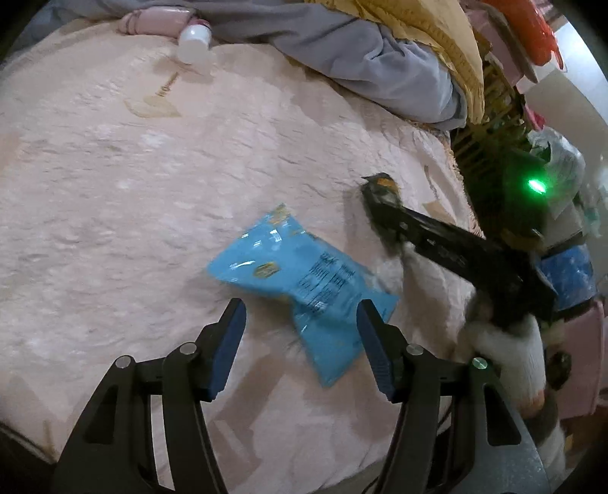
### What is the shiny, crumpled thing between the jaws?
A plastic packet or wrapper

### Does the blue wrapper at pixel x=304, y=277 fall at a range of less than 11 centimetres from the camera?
no

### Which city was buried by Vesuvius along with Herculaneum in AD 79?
Pompeii was buried along with Herculaneum when Vesuvius erupted in AD 79.

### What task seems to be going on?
Picking up a crumpled packet

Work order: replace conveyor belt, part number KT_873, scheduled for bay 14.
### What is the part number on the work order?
The part number is KT_873.

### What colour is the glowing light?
Green

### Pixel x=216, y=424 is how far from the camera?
10.6 centimetres

